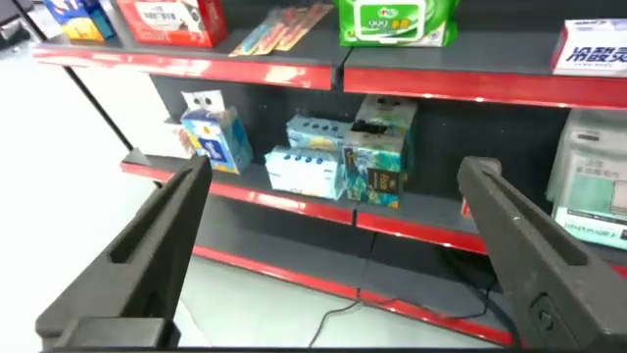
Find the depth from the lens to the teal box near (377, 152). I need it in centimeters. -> 71.5
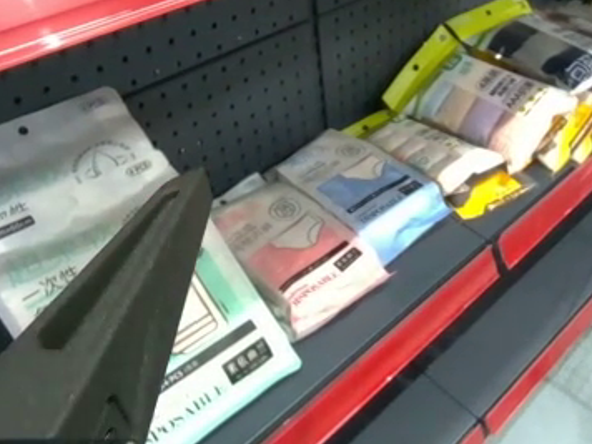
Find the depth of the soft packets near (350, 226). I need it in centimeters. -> 57.9
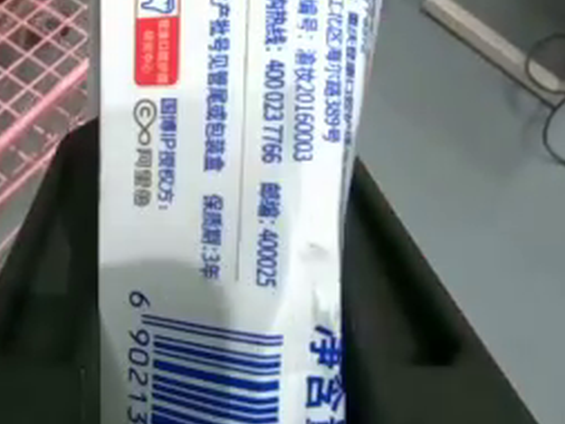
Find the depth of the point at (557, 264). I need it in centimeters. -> 140.1
